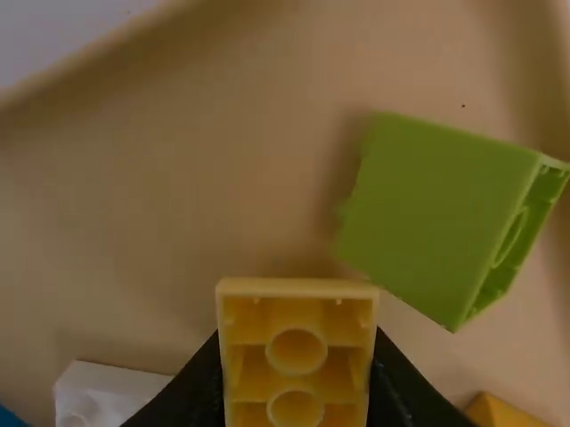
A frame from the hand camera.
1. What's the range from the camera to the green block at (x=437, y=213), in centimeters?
Looks like 6.3cm.
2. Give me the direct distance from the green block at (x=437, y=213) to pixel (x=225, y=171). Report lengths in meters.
Just about 0.050m.
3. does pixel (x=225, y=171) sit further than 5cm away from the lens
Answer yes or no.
yes
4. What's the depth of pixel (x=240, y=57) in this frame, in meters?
That's 0.077m.
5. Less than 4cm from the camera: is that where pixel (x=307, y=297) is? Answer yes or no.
no
